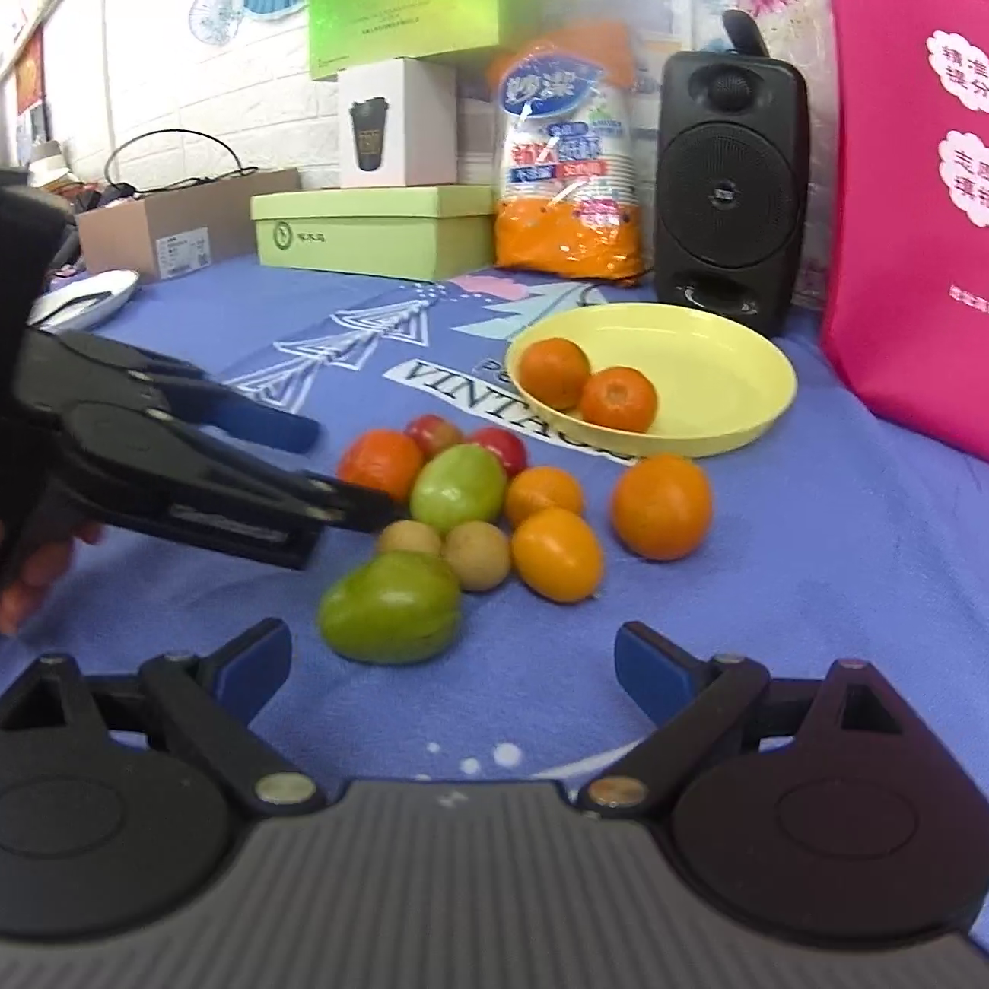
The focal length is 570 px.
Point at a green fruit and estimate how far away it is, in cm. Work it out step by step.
Pixel: (389, 608)
Edges: (318, 608), (461, 608)
Apparent size = 461 - 318 = 143 px
True size: about 4.6 cm
Distance = focal length * true size / apparent size = 570 * 4.6 / 143 = 18.3 cm
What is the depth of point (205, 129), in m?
0.81
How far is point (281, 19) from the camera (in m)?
0.60
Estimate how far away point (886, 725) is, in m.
0.06
